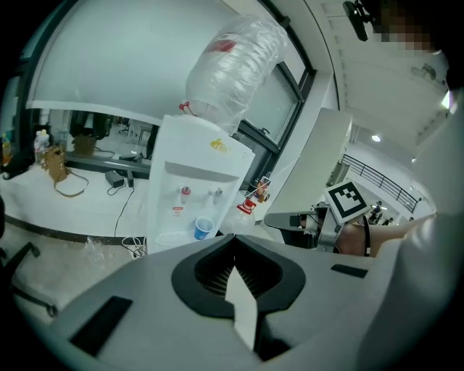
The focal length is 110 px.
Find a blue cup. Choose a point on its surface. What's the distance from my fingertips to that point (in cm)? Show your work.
Where the fingertips would meet: pixel (240, 234), depth ≈ 11.0 cm
Blue cup: pixel (204, 227), depth ≈ 40.9 cm
Ahead = object depth − fingertip depth = 40.9 − 11.0 = 29.9 cm
Right of the fingertips ≈ -12.0 cm
Down from the fingertips ≈ 12.0 cm
Total distance = √(ahead² + right² + down²) = √(29.9² + (-12.0)² + 12.0²) = 34.4 cm
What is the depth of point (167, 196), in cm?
30.3
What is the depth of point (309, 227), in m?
0.16
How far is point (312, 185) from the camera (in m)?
1.11
